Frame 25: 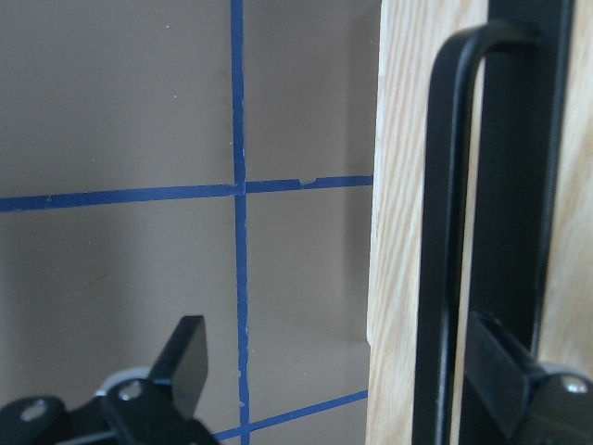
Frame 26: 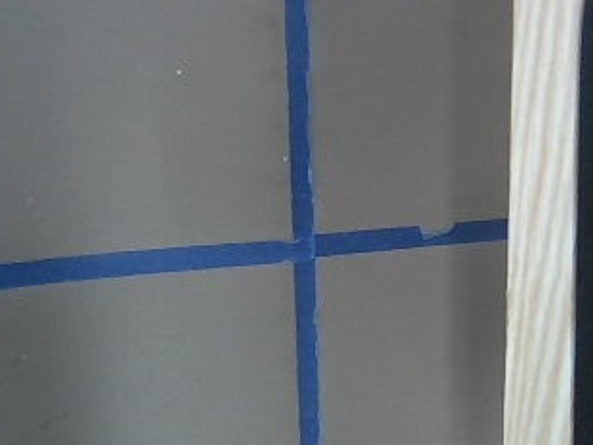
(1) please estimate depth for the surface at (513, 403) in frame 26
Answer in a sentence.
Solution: The surface at (513, 403) in frame 26 has a depth from the camera of 21.5 cm.
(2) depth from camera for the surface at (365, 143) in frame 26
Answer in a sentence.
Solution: The camera is separated from the surface at (365, 143) in frame 26 by 37.1 cm.
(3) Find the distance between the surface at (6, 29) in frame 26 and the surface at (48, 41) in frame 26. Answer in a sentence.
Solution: The vector from the surface at (6, 29) in frame 26 to the surface at (48, 41) in frame 26 has a length of 1.5 cm.
